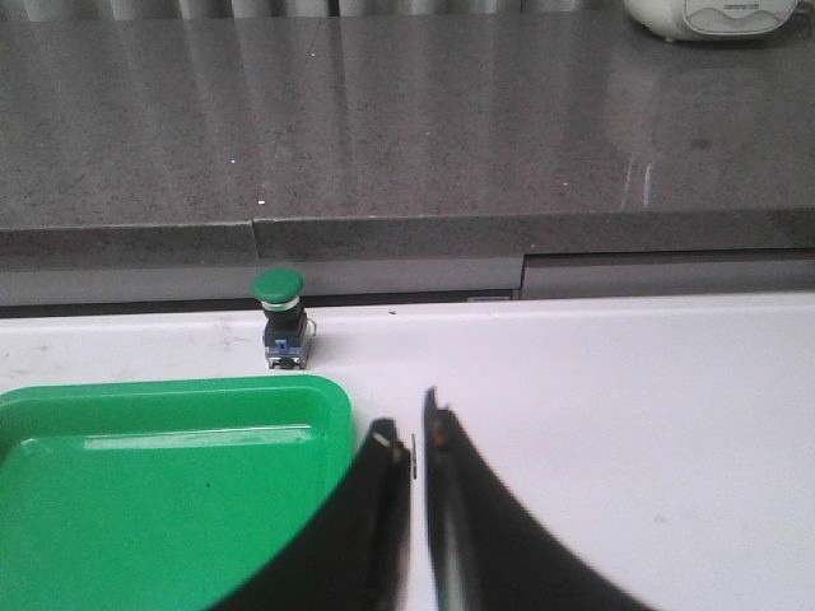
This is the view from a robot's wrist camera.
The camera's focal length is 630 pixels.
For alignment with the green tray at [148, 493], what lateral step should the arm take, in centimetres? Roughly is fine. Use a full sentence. In the left-right direction, the green tray at [148, 493] is displaced from the claw by 17 centimetres left.
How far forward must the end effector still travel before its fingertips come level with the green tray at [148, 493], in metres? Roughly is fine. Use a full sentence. Counting only the direction the gripper points, the green tray at [148, 493] is ahead of the jaw tips by 0.24 metres.
